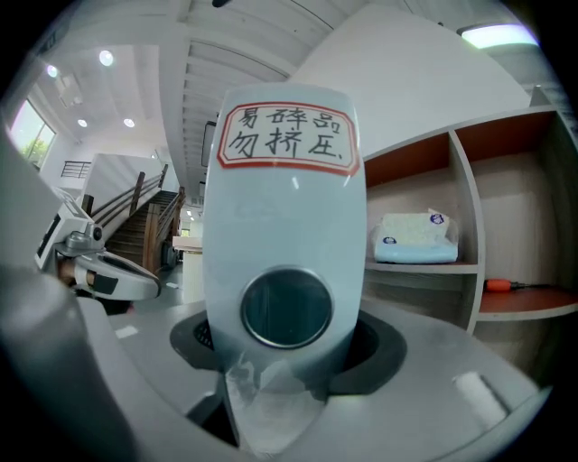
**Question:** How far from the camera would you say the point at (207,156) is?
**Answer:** Depth: 78.0 in.

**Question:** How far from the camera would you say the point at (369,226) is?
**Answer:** Depth: 13.8 in.

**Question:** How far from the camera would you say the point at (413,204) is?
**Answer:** Depth: 10.1 in.

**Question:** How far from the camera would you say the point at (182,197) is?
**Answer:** Depth: 139.2 in.

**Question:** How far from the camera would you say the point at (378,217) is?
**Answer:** Depth: 13.0 in.

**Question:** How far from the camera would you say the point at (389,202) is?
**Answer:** Depth: 12.1 in.

